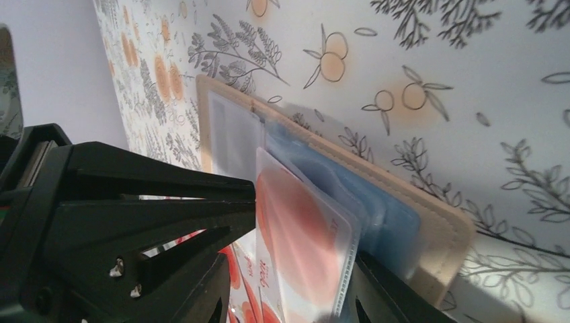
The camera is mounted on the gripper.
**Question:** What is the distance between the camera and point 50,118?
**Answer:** About 549 mm

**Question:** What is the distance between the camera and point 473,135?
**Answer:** About 64 mm

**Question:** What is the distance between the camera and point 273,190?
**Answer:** About 115 mm

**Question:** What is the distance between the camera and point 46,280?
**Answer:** About 92 mm

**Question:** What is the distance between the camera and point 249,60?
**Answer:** About 132 mm

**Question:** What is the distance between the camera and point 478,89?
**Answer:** About 61 mm

